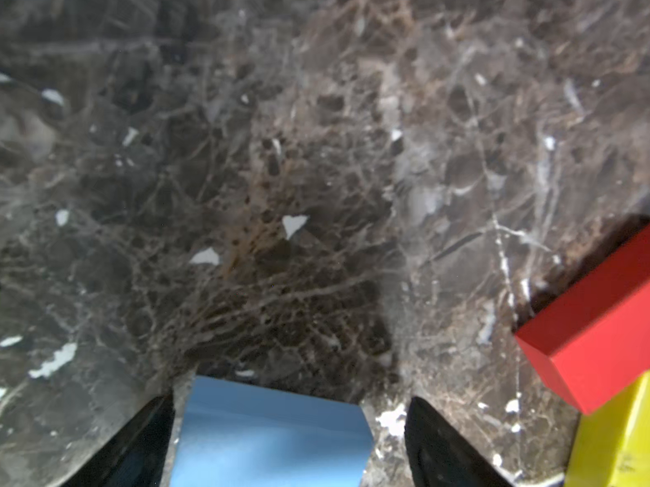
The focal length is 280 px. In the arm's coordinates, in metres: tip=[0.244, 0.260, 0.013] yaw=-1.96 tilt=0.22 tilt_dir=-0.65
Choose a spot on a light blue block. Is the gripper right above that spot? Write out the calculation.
Light blue block: at (271, 433)
Going straight down, the gripper lands at: (288, 402)
Gap right in the picture ≈ -0.006 m
Gap up in the picture ≈ 0.004 m
Picture right, in the arm's axes = (cos(yaw), sin(yaw)) = (cos(-1.96), sin(-1.96)) = (-0.379, -0.925)
Picture up, in the arm's axes = (-sin(yaw), cos(yaw)) = (0.925, -0.379)
Move = gap right × picture right + gap up × picture up = -0.006 × (-0.379, -0.925) + 0.004 × (0.925, -0.379) = (0.006, 0.004) m
Target = tip + move = (0.244, 0.260) + (0.006, 0.004) = (0.250, 0.264) m
Length of the move = √(0.006² + 0.004²) = 0.007 m
Lined up (within 0.02 m)? 0.007 < 0.02, so yes
